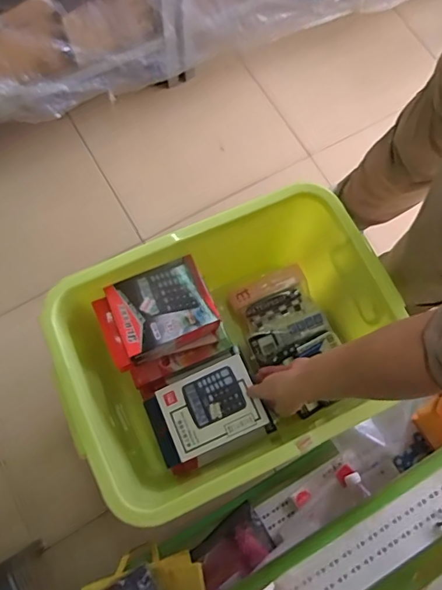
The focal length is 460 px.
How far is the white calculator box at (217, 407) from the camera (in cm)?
74.8
